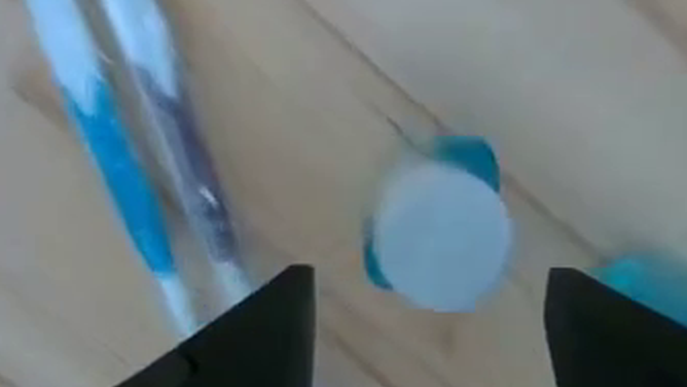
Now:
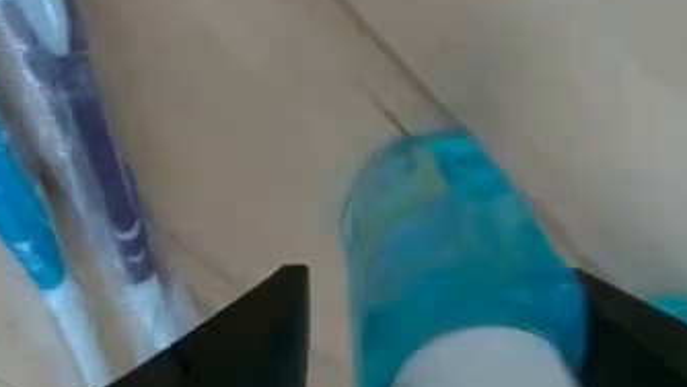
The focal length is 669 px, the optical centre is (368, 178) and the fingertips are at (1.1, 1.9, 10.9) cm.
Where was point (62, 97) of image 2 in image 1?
[174, 128]
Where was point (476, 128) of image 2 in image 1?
[458, 129]
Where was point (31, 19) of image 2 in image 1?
[155, 77]
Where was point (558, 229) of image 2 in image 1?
[532, 199]
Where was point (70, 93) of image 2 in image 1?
[180, 125]
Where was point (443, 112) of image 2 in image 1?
[433, 119]
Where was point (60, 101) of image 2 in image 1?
[173, 131]
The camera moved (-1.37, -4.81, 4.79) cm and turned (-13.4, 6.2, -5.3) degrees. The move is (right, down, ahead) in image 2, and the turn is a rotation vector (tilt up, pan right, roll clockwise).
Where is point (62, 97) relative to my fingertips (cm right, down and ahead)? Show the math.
In image 1: (174, 128)
Lens distortion: small
Without the rotation = (174, 128) rotated by (13.4, -6.2, 5.3) degrees = (94, -64)
Disparity in y = -64 - 97 = -161 px
Pixels from centre = -64 - 178 = -242 px
Depth = (focal length · move down - pixels from centre · move ahead) / disparity = (669 · (-4.81) - (-242) · 4.79) / (-161) = (-3217.89 - (-1159.18)) / (-161) = -2058.71 / (-161) = 12.8 cm
Right of the camera = (x - centre x) · depth / focal length = (62 - 368) · 12.8 / 669 = -5.9 cm
Down from the camera = (y - centre y) · depth / focal length = (97 - 178) · 12.8 / 669 = -1.5 cm
From the fingertips = (right, down, depth) - fingertips = (-5.9, -1.5, 12.8) - (1.1, 1.9, 10.9) = (-7.0, -3.4, 1.9) cm
Between the fingers? no
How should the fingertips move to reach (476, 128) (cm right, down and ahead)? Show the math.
In image 1: (458, 129)
Lens distortion: small
Without the rotation = (458, 129) rotated by (13.4, -6.2, 5.3) degrees = (399, -27)
Disparity in y = -27 - 128 = -155 px
Pixels from centre = -27 - 178 = -205 px
Depth = (focal length · move down - pixels from centre · move ahead) / disparity = (669 · (-4.81) - (-205) · 4.79) / (-155) = (-3217.89 - (-981.95)) / (-155) = -2235.94 / (-155) = 14.4 cm
Right of the camera = (x - centre x) · depth / focal length = (476 - 368) · 14.4 / 669 = 2.3 cm
Down from the camera = (y - centre y) · depth / focal length = (128 - 178) · 14.4 / 669 = -1.1 cm
From the fingertips = (right, down, depth) - fingertips = (2.3, -1.1, 14.4) - (1.1, 1.9, 10.9) = (1.2, -3.0, 3.5) cm
Between the fingers? no
